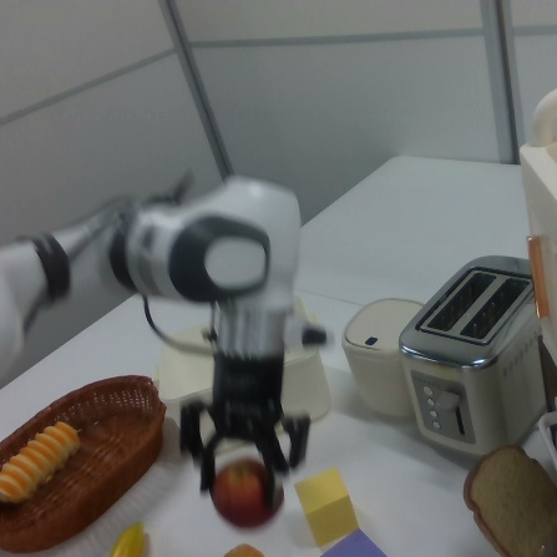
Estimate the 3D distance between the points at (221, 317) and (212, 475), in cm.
19.3
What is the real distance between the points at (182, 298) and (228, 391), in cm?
13.2
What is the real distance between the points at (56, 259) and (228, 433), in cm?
25.7
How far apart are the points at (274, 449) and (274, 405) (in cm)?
5.1
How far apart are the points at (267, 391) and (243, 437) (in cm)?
6.4
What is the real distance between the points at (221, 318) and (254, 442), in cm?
14.0
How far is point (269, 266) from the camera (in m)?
0.761
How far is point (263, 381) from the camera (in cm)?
78.7
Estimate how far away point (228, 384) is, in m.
0.784
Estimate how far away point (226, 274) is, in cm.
70.0
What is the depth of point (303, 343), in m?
0.809
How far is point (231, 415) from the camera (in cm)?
81.5
